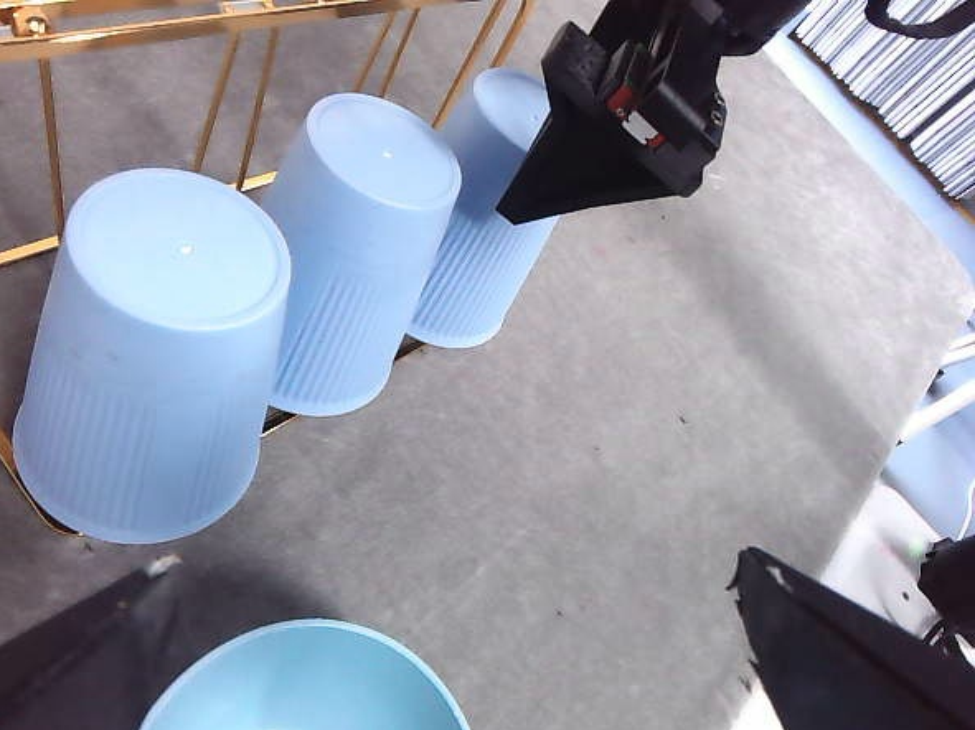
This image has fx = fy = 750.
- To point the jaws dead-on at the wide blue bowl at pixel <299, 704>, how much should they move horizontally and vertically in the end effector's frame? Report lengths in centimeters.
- left: 6.0 cm, then down: 13.4 cm
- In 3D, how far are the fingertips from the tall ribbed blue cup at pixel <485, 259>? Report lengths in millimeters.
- 226 mm
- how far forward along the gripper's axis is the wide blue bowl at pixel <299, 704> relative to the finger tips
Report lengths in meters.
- 0.117 m
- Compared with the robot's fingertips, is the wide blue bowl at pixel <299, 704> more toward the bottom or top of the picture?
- bottom
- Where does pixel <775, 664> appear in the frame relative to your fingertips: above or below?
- below
